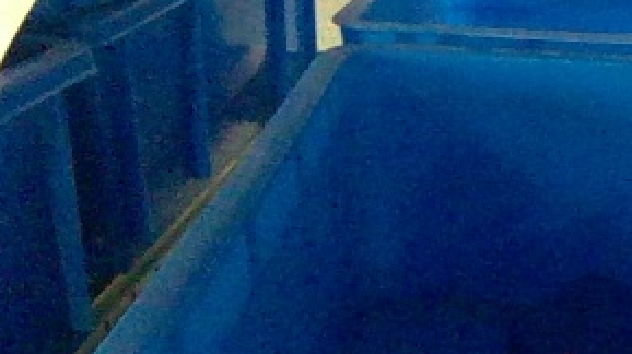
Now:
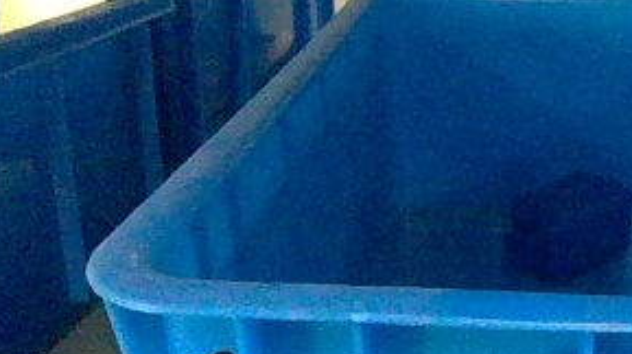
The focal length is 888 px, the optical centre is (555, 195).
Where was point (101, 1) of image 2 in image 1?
out of view
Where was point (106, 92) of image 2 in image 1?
[0, 189]
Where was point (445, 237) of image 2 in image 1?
[426, 343]
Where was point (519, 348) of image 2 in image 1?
out of view
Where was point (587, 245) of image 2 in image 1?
out of view
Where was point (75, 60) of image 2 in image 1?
out of view
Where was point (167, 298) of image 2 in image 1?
out of view
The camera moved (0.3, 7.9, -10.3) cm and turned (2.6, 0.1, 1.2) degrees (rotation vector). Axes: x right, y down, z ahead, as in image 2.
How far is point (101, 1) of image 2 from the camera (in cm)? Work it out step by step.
Same point in image 1: out of view, so can't triangulate
Depth by eye ≈ 50.1 cm
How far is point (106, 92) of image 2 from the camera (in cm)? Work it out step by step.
Same point in image 1: (0, 189)
Lens distortion: small
Corrected for the turn = (0, 189) rotated by (-2.6, -0.1, -1.2) degrees = (-2, 241)
Shift in y = 241 - 92 = 149 px
Pixels from centre = 241 - 195 = 46 px
Depth = (focal length · move down - pixels from centre · move ahead) / shift = (888 · 7.9 - 46 · (-10.3)) / 149 = (7015.2 - (-473.8)) / 149 = 7489 / 149 = 50.3 cm
